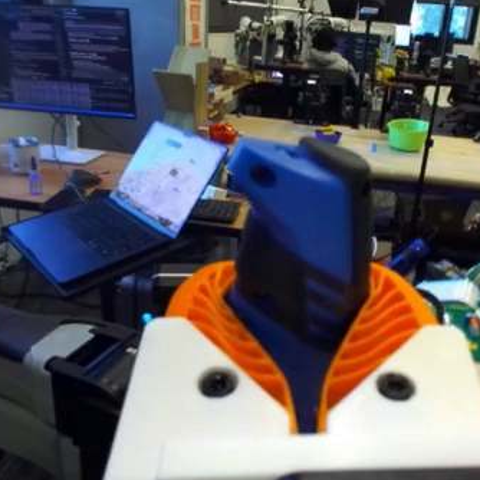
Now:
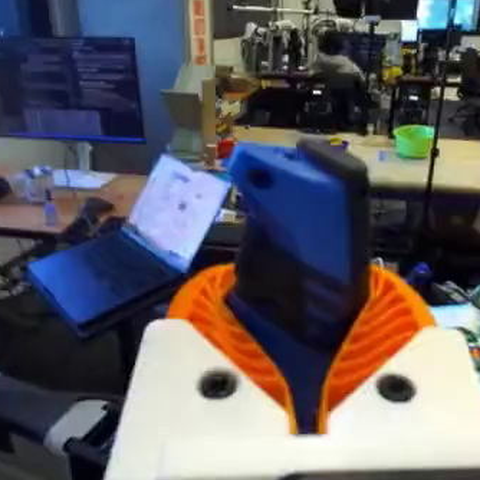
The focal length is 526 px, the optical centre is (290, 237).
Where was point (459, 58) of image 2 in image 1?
[450, 65]
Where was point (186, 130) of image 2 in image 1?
[177, 112]
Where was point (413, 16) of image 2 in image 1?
[406, 21]
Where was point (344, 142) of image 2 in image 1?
[336, 133]
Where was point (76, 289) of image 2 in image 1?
[60, 250]
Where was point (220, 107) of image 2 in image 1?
[213, 91]
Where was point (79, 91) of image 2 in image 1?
[70, 62]
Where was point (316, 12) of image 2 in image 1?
[311, 11]
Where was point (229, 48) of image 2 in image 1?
[222, 41]
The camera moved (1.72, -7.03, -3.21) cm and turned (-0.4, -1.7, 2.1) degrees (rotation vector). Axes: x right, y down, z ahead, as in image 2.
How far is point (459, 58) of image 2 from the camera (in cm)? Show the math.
In image 1: (450, 65)
Lens distortion: small
Without the rotation = (450, 65) rotated by (0.4, 1.7, -2.1) degrees = (461, 53)
Shift in y = 53 - 58 = -5 px, too small to triangulate
Depth ≈ 679.5 cm
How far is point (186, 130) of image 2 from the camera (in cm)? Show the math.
In image 1: (177, 112)
Lens distortion: small
Without the rotation = (177, 112) rotated by (0.4, 1.7, -2.1) degrees = (189, 113)
Shift in y = 113 - 130 = -17 px
Pixels from centre = 113 - 237 = -124 px
Depth = (focal length × move down - pixels from centre × move ahead) / shift = (526 × (-7.03) - (-124) × (-3.21)) / (-17) = (-3697.78 - 398.04) / (-17) = -4095.82 / (-17) = 240.9 cm
